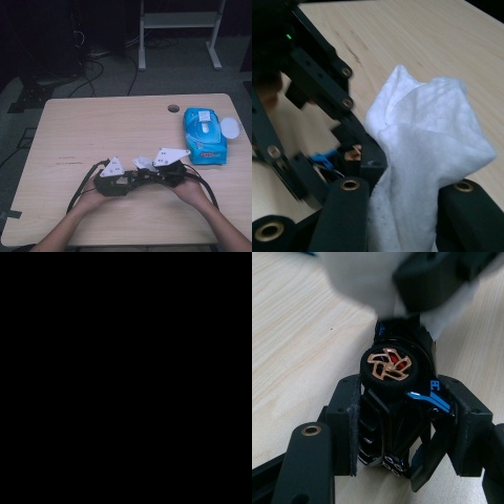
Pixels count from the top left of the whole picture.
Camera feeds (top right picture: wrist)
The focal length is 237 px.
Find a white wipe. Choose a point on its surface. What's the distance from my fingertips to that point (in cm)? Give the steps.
Where the fingertips would meet: at (387, 148), depth ≈ 11.2 cm
White wipe: at (416, 158), depth ≈ 7.5 cm
Forward = object depth - fingertip depth = 7.5 - 11.2 = -3.7 cm
Right of the fingertips ≈ 0.6 cm
Down from the fingertips ≈ 0.0 cm
Distance = sqrt(forward^2 + right^2 + down^2) = sqrt((-3.7)^2 + 0.6^2 + 0.0^2) = 3.7 cm
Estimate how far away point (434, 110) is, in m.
0.080
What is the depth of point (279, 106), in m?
0.238
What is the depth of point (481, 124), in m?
0.256
